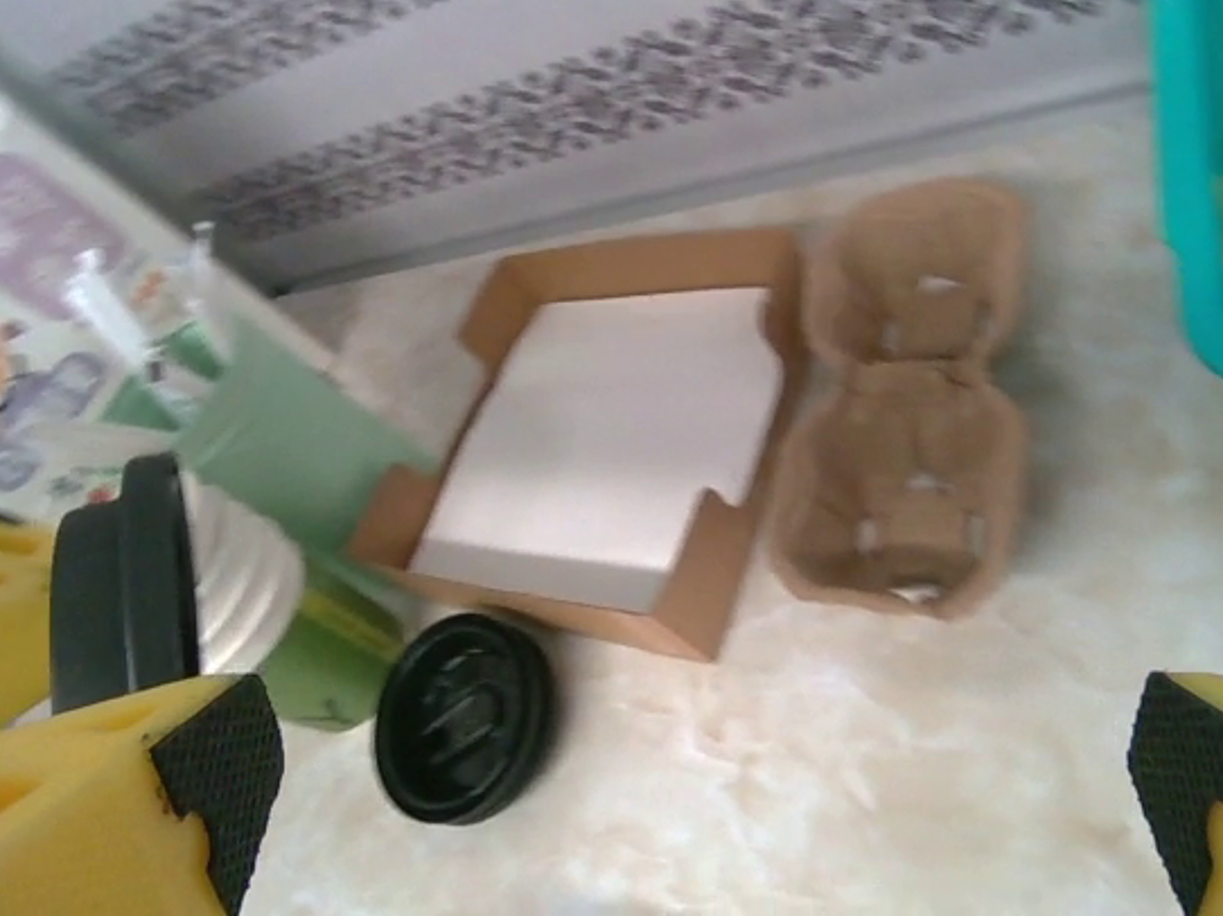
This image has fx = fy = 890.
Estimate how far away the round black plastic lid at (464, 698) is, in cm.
38.1
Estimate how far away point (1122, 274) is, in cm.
40.3
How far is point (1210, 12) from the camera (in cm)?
35.4
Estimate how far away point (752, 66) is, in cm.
53.7
